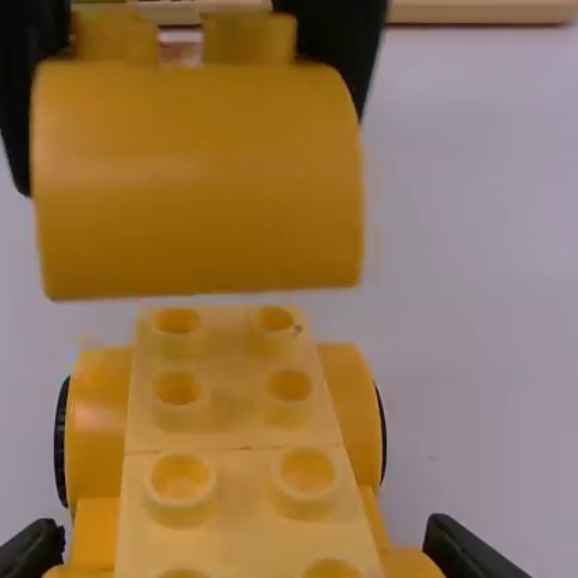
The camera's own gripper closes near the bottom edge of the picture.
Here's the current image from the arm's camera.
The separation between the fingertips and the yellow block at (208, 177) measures 6.5 cm.
